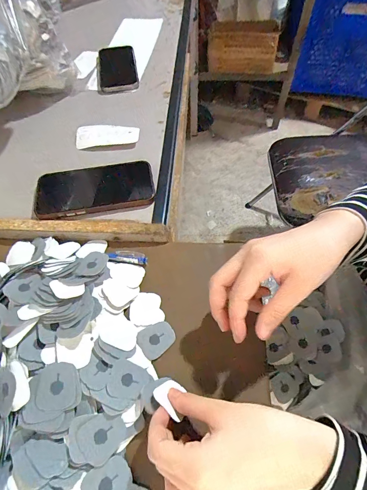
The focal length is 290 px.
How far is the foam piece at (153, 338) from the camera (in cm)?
31.3
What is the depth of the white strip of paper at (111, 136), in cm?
48.7
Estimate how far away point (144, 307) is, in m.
0.33
